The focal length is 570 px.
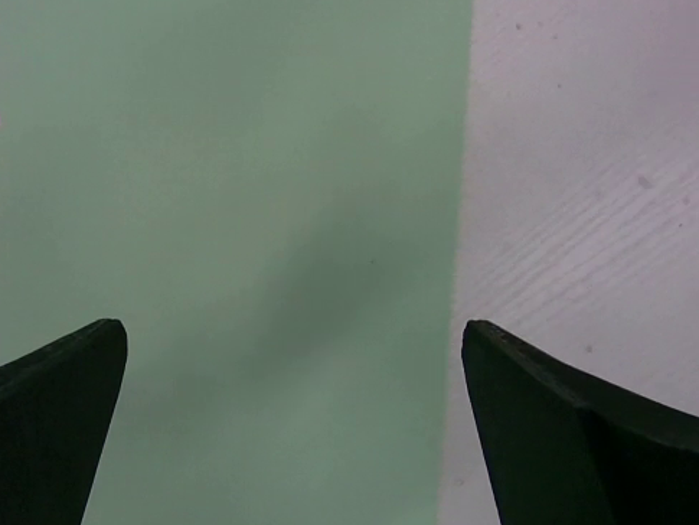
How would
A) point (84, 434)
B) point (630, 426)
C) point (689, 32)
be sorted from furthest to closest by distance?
point (689, 32) → point (84, 434) → point (630, 426)

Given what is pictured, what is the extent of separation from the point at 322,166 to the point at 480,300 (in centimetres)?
9.4

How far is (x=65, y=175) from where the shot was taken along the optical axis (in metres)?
0.256

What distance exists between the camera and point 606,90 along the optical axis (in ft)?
0.823

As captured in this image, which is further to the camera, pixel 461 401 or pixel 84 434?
pixel 461 401

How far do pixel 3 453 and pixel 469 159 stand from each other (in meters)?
0.213

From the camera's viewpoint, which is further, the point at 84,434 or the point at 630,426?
the point at 84,434

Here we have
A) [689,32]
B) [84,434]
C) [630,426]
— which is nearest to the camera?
[630,426]

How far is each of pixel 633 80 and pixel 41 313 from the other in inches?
11.43

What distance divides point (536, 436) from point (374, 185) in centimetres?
16.6

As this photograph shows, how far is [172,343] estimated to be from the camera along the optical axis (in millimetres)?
262

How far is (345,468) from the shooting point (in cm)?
26.7

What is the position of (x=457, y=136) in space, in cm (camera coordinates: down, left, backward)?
(-5.6, -4.7, -25.3)

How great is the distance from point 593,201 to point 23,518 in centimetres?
24.1

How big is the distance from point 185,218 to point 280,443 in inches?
4.54

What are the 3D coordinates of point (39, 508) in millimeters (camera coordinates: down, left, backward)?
(47, 59, -101)

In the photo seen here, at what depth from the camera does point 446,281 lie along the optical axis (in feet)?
0.848

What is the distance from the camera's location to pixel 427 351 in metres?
0.261

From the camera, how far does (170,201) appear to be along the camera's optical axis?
0.841 ft

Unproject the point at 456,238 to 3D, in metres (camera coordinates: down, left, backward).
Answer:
(-0.011, -0.048, -0.257)

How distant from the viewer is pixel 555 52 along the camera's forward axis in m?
0.250

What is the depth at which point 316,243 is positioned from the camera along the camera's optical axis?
0.257 meters

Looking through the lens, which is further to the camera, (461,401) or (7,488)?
(461,401)
